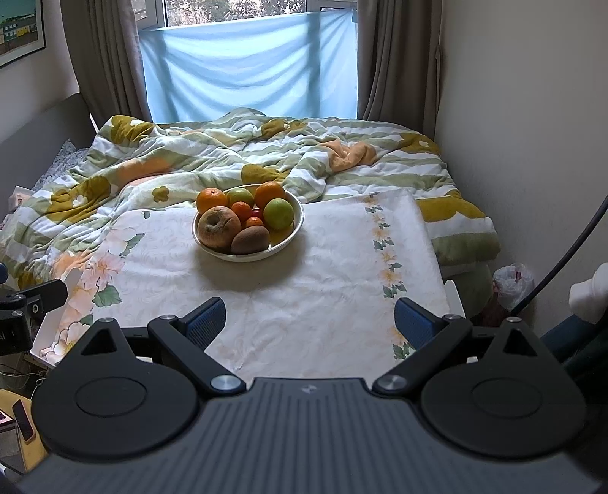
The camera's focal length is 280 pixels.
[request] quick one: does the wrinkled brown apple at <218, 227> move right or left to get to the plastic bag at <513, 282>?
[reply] Right
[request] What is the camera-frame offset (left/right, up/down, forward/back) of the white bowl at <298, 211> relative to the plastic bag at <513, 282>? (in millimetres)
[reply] Left by 648 millimeters, up by 188 millimeters, back by 194 millimeters
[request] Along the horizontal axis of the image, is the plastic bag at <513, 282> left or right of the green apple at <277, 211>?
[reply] Right
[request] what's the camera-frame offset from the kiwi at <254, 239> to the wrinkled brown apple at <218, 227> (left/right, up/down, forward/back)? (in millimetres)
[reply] Left by 55 millimeters, up by 18 millimeters, back by 5 millimeters
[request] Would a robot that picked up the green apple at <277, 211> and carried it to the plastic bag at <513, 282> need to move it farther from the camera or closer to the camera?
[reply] Farther
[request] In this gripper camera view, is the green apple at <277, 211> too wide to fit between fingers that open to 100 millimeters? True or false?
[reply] False
